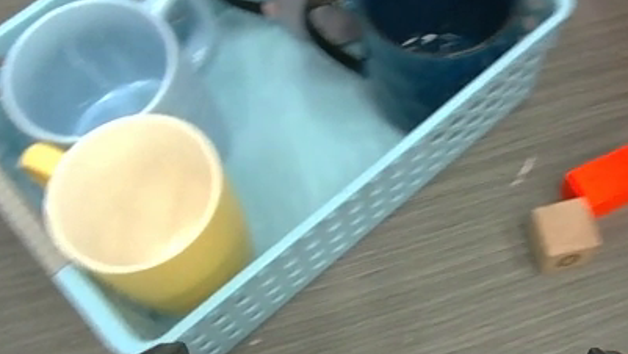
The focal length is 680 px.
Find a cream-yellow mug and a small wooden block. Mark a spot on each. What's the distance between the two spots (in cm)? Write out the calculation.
Cream-yellow mug: at (140, 210), depth ≈ 31.2 cm
Small wooden block: at (564, 227), depth ≈ 37.2 cm
Difference across the image ≈ 21.1 cm
Depth difference = 37.2 - 31.2 = 6.0 cm
Distance = sqrt(difference across the image^2 + depth difference^2) = sqrt(21.1^2 + 6.0^2) = 21.9 cm
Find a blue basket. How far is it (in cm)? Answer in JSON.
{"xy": [324, 168], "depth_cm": 41.9}
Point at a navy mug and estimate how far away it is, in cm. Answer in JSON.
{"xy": [431, 0], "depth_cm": 40.3}
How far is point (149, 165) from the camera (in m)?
0.32
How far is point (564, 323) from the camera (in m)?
0.38
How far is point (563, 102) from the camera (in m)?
0.43
